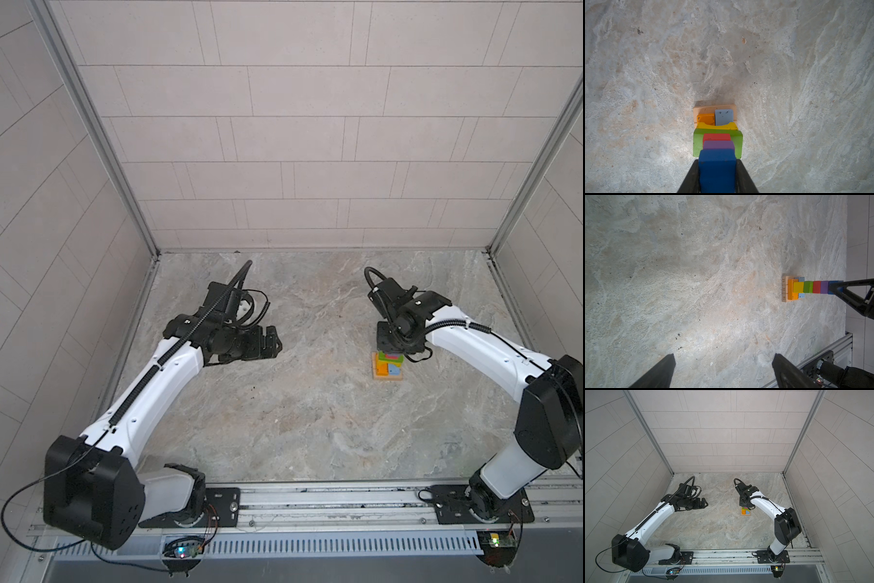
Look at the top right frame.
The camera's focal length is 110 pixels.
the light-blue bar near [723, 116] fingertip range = 3.4 in
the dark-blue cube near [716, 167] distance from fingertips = 0.3 in
